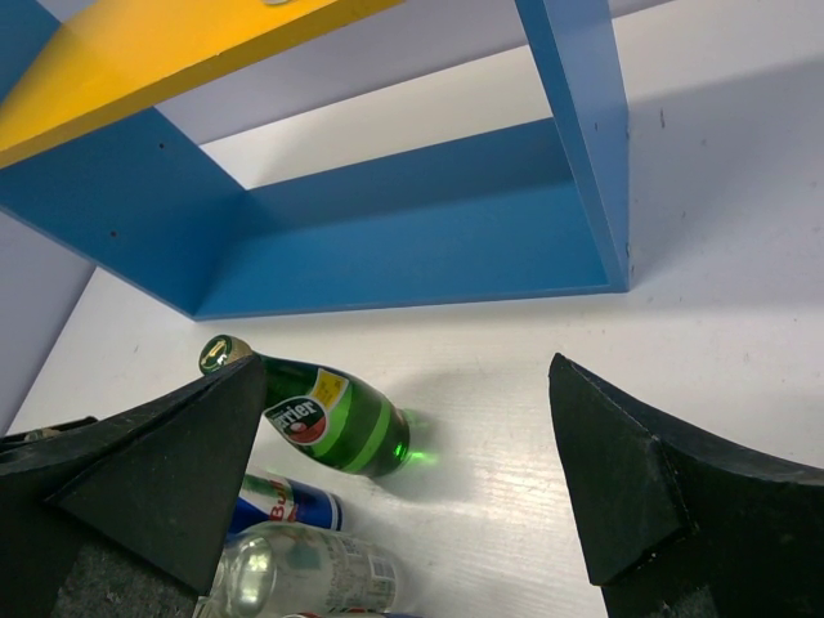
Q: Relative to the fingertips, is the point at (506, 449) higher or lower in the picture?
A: Lower
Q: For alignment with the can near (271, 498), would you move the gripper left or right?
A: Left
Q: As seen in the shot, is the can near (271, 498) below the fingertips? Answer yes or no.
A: Yes
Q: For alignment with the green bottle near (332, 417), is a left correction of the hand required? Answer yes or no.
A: Yes
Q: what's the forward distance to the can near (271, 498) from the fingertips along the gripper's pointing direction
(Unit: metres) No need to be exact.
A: 0.04 m
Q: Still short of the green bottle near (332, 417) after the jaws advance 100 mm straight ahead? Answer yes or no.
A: No
